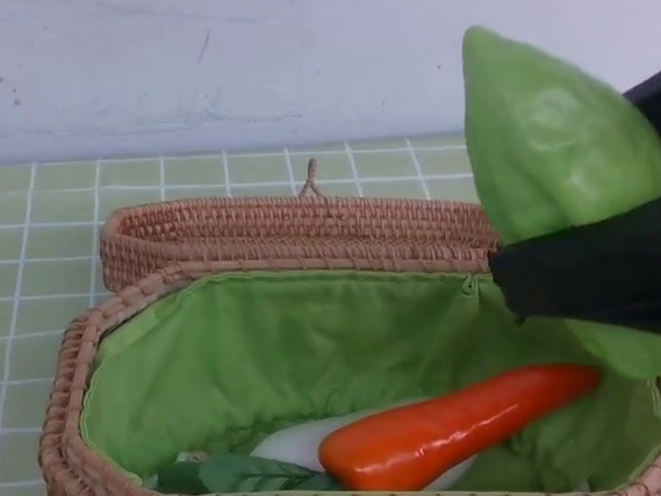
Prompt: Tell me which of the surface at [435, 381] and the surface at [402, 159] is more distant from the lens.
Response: Of the surface at [435, 381] and the surface at [402, 159], the one sitting further away is the surface at [402, 159].

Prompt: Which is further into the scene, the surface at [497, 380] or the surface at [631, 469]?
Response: Between the surface at [497, 380] and the surface at [631, 469], the one lying at greater depth is the surface at [497, 380].

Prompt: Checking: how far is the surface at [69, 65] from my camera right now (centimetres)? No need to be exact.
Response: From the look of it, the surface at [69, 65] is 76 cm from the camera.

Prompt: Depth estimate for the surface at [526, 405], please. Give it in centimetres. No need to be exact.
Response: From where the picture was taken, the surface at [526, 405] is about 49 cm away.

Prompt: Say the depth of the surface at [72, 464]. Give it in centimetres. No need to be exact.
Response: From the viewpoint of this photo, the surface at [72, 464] is 38 cm away.

